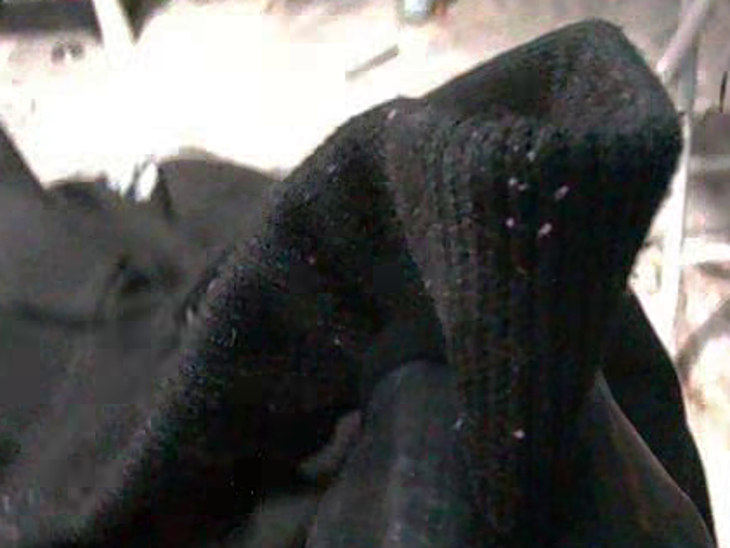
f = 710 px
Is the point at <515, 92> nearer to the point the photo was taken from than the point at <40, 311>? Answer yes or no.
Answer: Yes.
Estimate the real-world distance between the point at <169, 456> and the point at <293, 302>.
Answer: 2.7 centimeters.
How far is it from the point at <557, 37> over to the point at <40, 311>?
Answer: 21.4 centimeters.
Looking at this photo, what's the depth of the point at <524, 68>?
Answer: 7.3 centimeters.
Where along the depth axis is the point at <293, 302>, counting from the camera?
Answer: 8.0 centimeters.
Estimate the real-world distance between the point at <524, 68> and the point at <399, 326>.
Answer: 3.1 centimeters.
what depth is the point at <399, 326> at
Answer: 7.9 centimeters.
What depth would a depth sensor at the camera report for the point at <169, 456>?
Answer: 8.9 centimeters.
